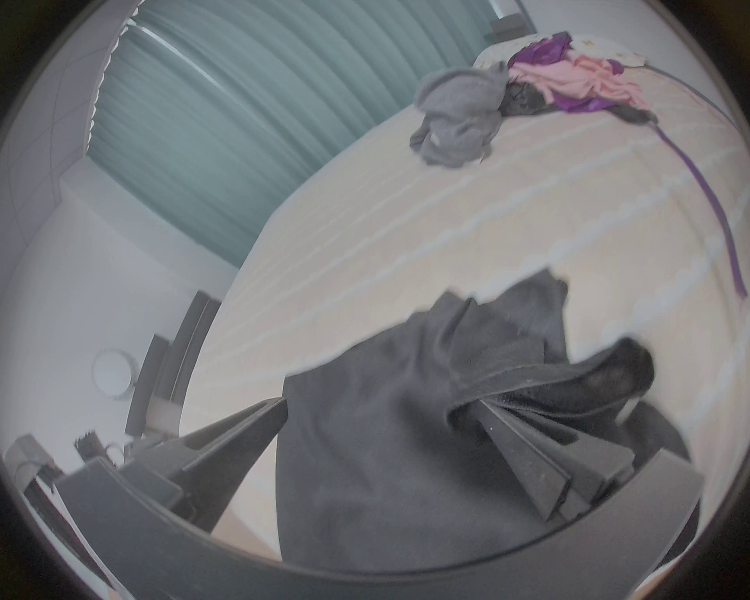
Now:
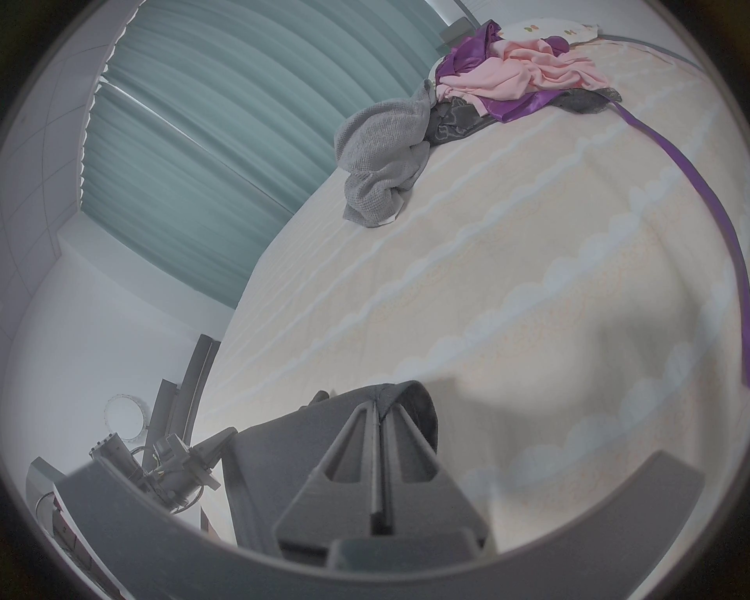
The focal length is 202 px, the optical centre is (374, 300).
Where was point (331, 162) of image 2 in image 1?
[359, 124]
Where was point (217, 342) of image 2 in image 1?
[215, 300]
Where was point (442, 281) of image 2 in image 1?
[548, 204]
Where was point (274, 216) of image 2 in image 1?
[288, 173]
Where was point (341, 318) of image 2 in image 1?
[438, 233]
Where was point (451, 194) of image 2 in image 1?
[535, 151]
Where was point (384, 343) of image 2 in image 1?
[505, 245]
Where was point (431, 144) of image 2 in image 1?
[503, 114]
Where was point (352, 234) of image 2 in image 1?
[426, 173]
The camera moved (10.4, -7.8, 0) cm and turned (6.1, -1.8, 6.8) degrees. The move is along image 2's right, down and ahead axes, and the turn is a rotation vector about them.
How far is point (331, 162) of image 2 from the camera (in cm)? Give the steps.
Same point in image 1: (359, 124)
Lens distortion: too large to triangulate
Depth ≈ 122.0 cm
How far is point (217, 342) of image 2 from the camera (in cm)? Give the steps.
Same point in image 1: (215, 300)
Lens distortion: too large to triangulate
Depth ≈ 195.5 cm
